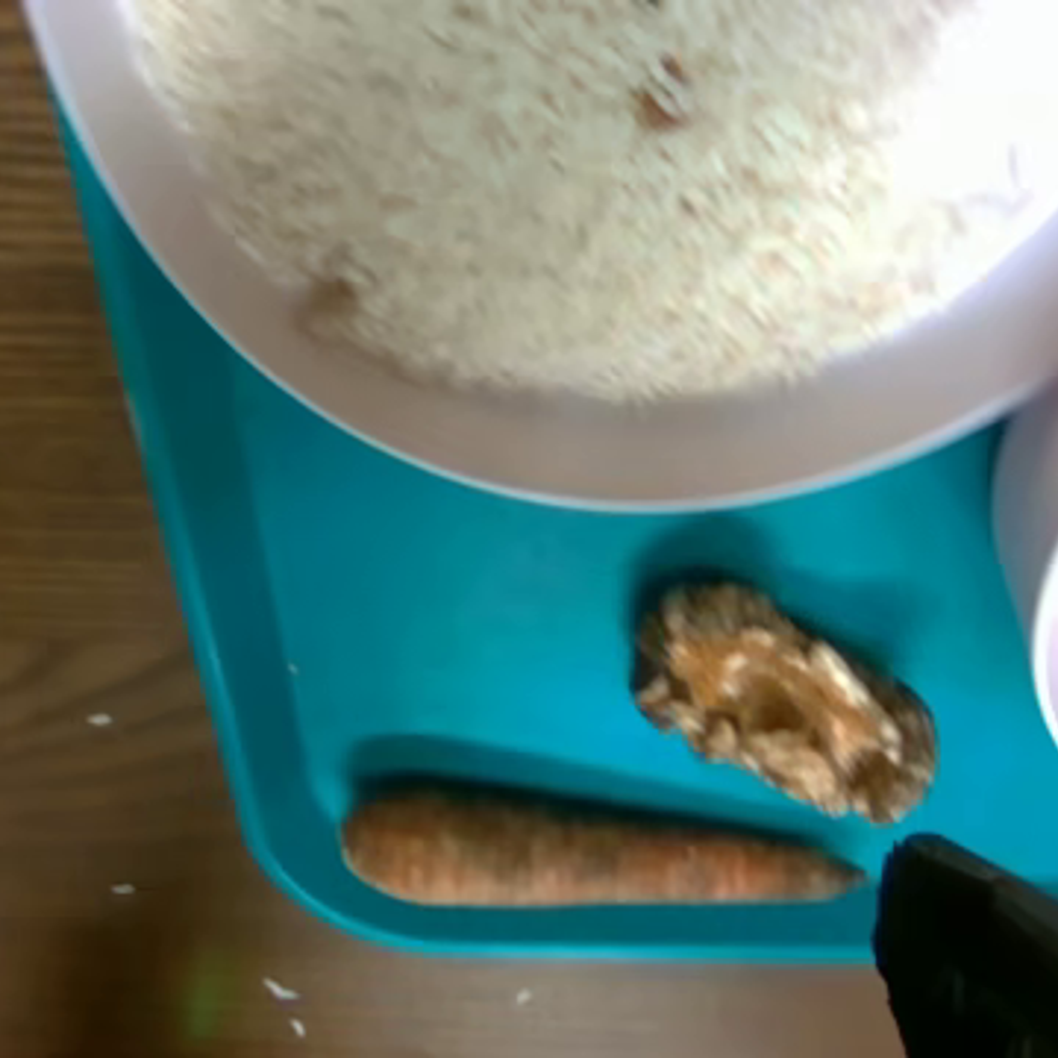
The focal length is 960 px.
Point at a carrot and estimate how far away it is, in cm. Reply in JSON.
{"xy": [465, 847], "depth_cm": 23.0}
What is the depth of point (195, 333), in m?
0.182
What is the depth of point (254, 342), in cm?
16.6
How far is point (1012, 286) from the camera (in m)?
0.159
